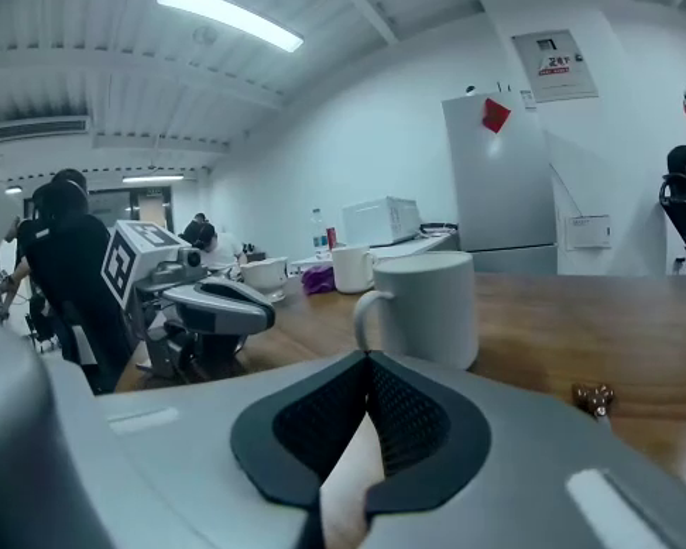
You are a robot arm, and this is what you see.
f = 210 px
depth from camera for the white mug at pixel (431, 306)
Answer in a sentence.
In camera coordinates, the white mug at pixel (431, 306) has a depth of 13.1 centimetres.
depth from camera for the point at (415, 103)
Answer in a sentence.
In camera coordinates, the point at (415, 103) has a depth of 135.8 centimetres.
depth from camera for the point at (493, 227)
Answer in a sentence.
In camera coordinates, the point at (493, 227) has a depth of 88.5 centimetres.
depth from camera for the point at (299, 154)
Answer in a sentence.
In camera coordinates, the point at (299, 154) has a depth of 231.0 centimetres.
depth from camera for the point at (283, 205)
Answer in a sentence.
In camera coordinates, the point at (283, 205) has a depth of 267.9 centimetres.
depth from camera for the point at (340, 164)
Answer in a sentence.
In camera coordinates, the point at (340, 164) has a depth of 197.3 centimetres.
